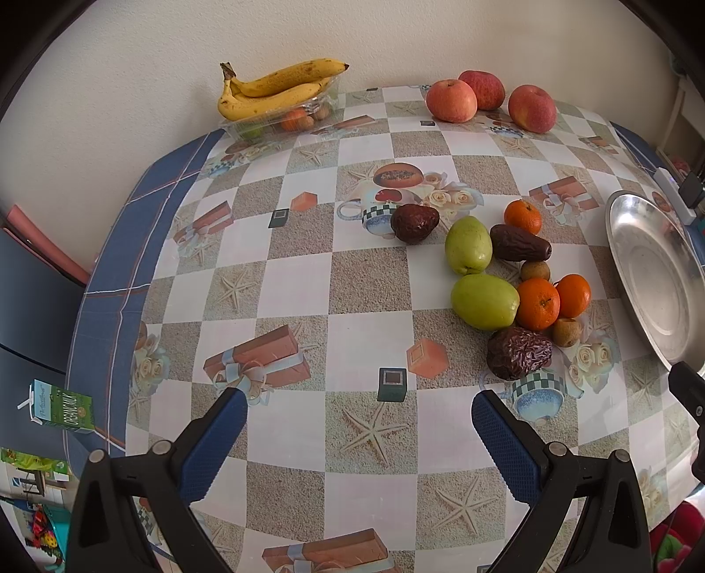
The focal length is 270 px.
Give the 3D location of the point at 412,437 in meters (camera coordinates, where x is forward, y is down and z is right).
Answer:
(0.169, 0.087, 0.038)

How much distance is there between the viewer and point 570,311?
160 mm

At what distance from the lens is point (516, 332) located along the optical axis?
0.16 metres

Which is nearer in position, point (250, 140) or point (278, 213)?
point (278, 213)

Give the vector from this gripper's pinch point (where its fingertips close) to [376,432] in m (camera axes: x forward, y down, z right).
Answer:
(0.044, 0.050, 0.014)

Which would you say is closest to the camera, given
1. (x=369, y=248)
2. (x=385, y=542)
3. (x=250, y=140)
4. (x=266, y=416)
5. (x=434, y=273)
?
(x=385, y=542)

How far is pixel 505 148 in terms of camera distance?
251 mm

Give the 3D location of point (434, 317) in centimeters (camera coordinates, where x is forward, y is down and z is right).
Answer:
(20.0, 0.6, 5.9)

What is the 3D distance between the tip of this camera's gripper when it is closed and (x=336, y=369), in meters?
0.07

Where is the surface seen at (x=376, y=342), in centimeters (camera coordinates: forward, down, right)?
(20.0, 2.4, 1.5)

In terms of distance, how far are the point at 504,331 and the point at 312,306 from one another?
0.15 meters

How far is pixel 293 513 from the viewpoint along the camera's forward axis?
6.18 inches

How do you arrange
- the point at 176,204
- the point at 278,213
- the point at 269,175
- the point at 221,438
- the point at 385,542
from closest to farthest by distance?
the point at 221,438, the point at 385,542, the point at 278,213, the point at 269,175, the point at 176,204

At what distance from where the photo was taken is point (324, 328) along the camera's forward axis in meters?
0.21

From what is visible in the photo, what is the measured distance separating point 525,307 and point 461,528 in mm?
165

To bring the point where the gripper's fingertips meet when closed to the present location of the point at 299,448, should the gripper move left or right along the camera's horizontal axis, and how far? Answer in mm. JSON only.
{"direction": "left", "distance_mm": 42}

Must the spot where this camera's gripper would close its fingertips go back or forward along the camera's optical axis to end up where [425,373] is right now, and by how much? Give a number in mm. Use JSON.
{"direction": "forward", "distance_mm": 54}

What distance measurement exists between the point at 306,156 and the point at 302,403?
288 mm

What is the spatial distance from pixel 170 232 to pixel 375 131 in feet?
1.03

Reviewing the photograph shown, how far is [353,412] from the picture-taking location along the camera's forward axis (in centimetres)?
18.3

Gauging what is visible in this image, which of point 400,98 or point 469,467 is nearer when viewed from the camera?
point 469,467

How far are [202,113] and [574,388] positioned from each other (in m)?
0.72

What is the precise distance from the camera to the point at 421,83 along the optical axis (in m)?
0.35

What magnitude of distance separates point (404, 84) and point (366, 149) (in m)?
0.24

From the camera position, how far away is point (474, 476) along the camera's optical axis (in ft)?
0.49

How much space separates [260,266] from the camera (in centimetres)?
24.8

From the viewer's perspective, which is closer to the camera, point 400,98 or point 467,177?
point 467,177
